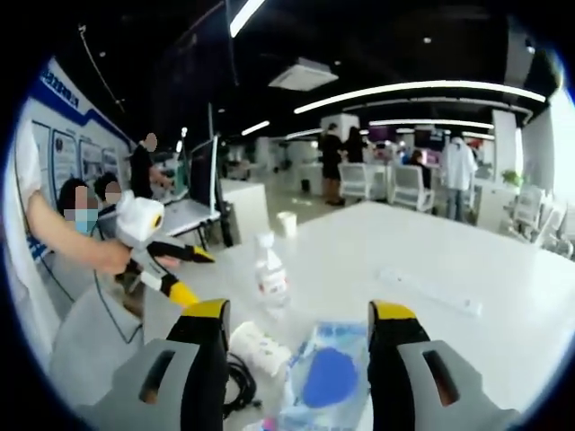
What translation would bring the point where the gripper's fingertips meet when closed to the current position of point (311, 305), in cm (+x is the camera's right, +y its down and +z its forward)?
(2.1, 13.1, 25.3)

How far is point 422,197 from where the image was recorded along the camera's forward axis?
6.580ft

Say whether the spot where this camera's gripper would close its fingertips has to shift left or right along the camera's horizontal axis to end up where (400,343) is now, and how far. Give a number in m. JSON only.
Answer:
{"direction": "right", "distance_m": 0.028}

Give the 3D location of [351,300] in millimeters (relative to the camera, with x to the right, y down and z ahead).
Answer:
(122, 179, 381)

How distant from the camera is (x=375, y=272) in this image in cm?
46.3

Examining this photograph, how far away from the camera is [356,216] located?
89.4cm

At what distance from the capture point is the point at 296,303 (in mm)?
391

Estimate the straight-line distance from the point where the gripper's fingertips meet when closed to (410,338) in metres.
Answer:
0.08

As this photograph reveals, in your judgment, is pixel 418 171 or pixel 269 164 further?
pixel 269 164

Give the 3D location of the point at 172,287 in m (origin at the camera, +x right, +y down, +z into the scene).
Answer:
(-0.165, 0.092, 0.203)

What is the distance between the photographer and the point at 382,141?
311.5cm

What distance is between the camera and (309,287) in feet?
1.45

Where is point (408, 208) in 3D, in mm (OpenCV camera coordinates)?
(1470, -138, 2196)

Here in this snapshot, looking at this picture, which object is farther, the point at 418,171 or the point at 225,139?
the point at 225,139

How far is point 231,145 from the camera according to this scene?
15.075 ft

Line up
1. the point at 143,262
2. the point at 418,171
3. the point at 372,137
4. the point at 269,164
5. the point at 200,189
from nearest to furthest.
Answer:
the point at 143,262 → the point at 200,189 → the point at 418,171 → the point at 372,137 → the point at 269,164

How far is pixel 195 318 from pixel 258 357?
19.9 cm

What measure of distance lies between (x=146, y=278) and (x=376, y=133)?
3852 millimetres

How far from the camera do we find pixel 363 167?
261.5 centimetres

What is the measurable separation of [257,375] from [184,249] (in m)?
0.26

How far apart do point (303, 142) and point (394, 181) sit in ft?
10.46

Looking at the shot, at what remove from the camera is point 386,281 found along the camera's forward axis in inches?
16.54

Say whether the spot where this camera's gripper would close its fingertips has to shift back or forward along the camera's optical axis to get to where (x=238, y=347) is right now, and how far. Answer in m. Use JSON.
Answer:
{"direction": "forward", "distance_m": 0.098}

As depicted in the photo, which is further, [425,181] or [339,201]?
[339,201]

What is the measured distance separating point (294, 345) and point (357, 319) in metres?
0.13

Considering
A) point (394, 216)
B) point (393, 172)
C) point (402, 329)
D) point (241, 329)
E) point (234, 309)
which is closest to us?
point (402, 329)

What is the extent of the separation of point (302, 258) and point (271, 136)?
5.06m
